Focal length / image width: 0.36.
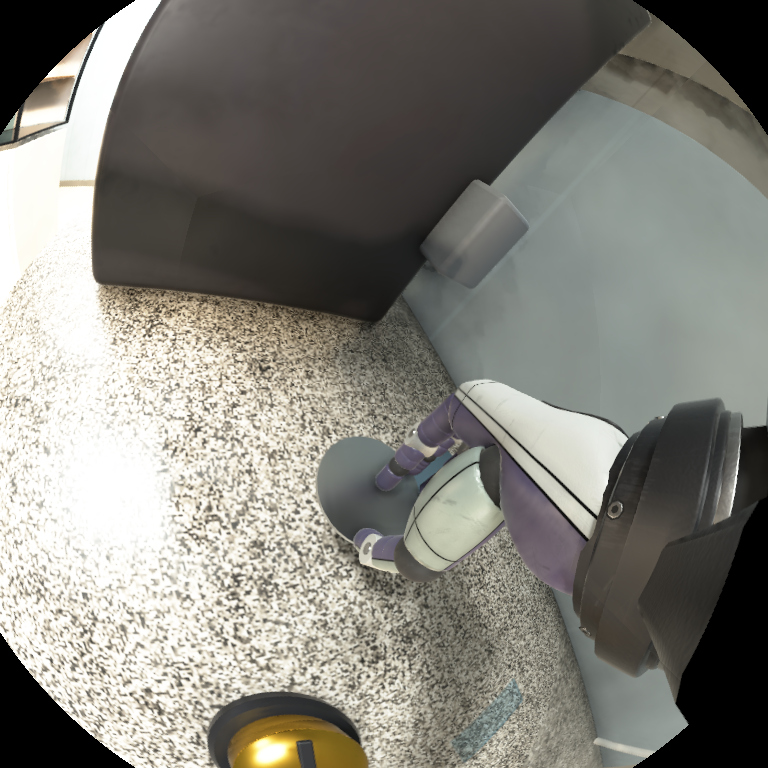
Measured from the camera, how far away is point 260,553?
0.550ft

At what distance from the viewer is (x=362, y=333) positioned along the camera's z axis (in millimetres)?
420

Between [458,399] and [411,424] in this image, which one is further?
[411,424]

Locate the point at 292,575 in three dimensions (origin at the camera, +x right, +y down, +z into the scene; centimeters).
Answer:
(-7.1, 14.8, 17.0)

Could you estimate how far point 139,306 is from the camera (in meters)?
0.215

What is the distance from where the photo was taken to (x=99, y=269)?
0.166 m

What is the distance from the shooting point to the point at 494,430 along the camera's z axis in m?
0.083

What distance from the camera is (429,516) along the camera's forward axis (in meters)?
0.080

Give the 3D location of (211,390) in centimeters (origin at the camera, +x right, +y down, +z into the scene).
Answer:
(-16.3, 0.6, 22.5)

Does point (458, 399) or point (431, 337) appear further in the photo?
point (431, 337)

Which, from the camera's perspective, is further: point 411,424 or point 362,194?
point 411,424

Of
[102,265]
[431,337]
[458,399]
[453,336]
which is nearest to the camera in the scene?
[458,399]

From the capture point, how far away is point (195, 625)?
0.103 meters

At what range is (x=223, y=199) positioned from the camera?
192 mm

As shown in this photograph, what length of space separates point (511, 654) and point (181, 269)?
597 millimetres

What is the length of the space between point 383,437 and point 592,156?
55.5 cm

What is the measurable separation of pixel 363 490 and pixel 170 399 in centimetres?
18.7

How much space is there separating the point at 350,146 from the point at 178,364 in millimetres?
269

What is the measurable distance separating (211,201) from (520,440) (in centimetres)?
30.4

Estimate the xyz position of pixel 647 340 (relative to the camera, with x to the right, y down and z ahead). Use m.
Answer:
(0.333, -0.055, 0.232)

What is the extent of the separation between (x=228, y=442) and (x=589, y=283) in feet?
1.543

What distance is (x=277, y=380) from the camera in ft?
0.912

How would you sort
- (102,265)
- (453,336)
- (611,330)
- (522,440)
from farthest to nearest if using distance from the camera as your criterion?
(453,336) > (611,330) > (102,265) > (522,440)
